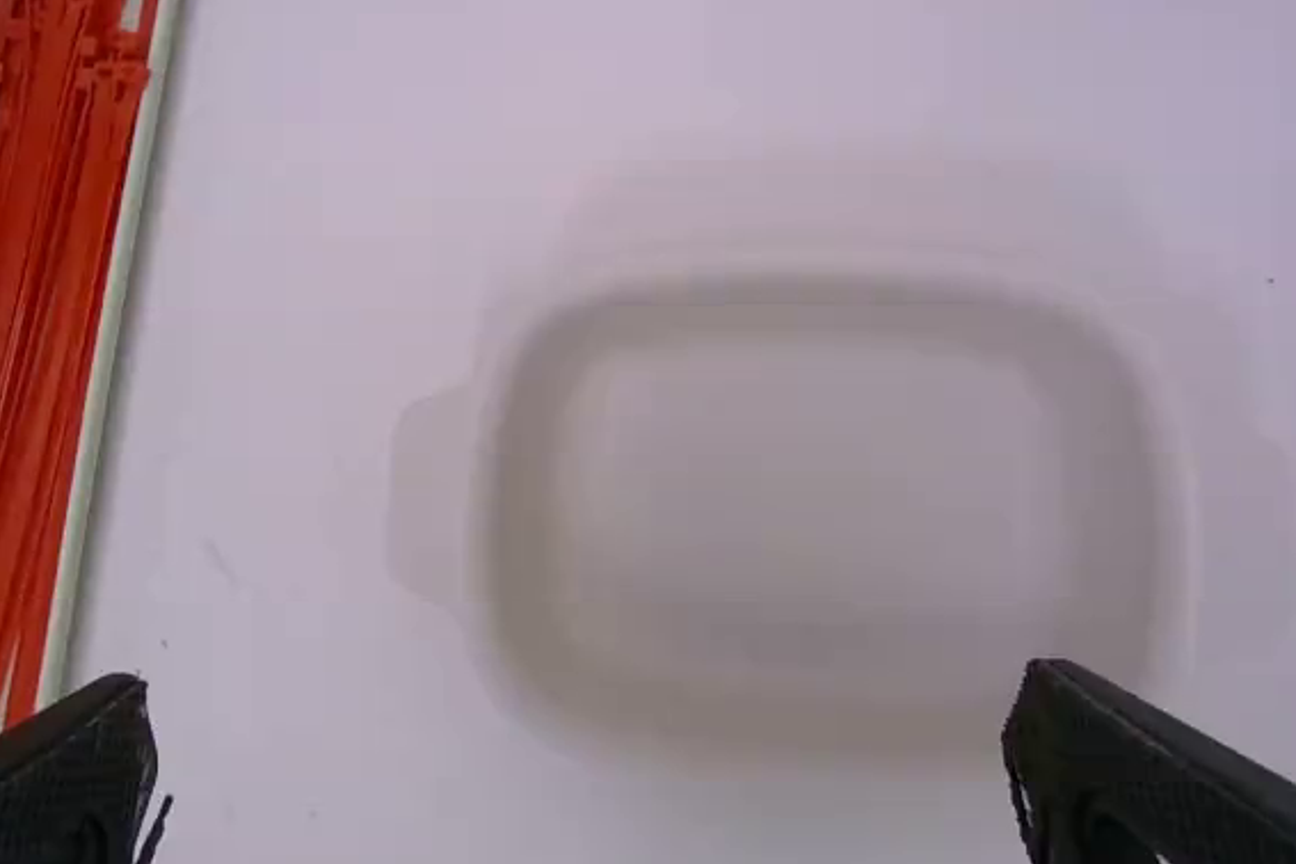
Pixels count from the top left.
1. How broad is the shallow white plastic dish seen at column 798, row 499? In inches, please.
Around 7.7 inches
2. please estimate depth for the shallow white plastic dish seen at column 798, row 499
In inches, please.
Around 11.1 inches
